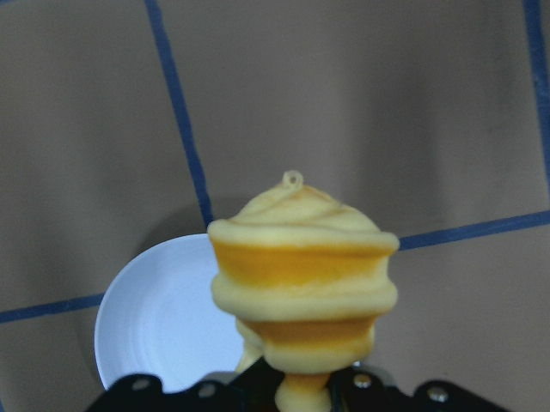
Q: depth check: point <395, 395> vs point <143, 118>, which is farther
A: point <143, 118>
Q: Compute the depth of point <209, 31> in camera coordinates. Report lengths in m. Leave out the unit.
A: 0.278
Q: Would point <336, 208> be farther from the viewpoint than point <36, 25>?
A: No.
